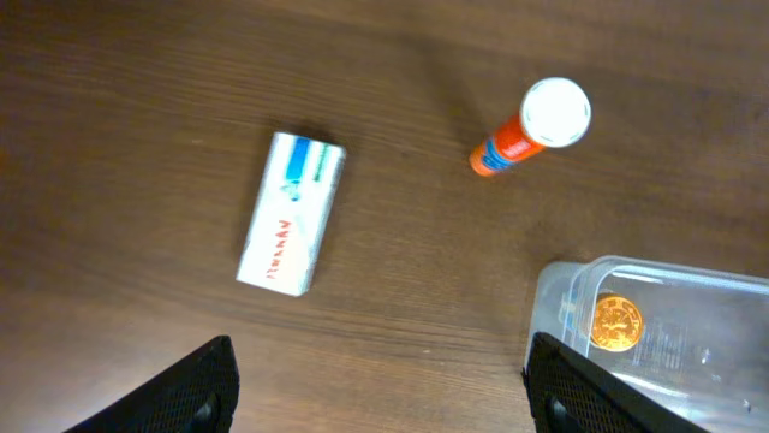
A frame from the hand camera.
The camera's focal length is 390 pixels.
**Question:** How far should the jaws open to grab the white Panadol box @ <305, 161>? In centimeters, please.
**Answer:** 5.5 centimeters

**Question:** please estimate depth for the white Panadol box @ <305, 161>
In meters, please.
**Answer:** 0.308 meters

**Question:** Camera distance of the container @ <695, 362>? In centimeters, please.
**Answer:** 32.5 centimeters

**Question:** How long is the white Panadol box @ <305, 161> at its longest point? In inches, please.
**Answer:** 4.7 inches

